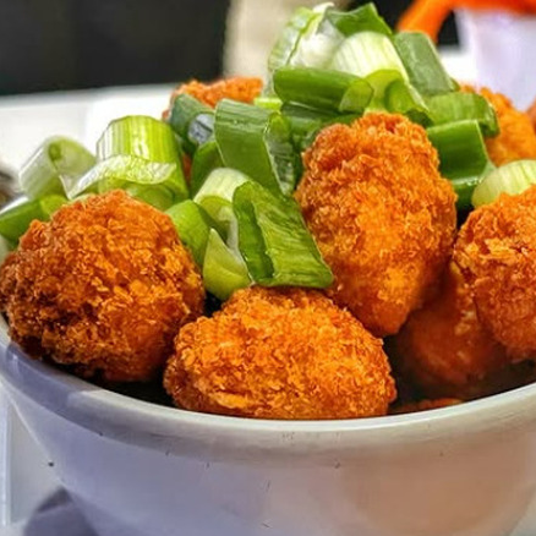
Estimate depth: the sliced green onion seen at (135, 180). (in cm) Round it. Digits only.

30

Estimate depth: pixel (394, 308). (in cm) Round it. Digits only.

28

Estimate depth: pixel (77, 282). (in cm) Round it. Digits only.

27

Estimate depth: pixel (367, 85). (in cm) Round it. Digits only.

31

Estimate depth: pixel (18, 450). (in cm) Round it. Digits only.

33

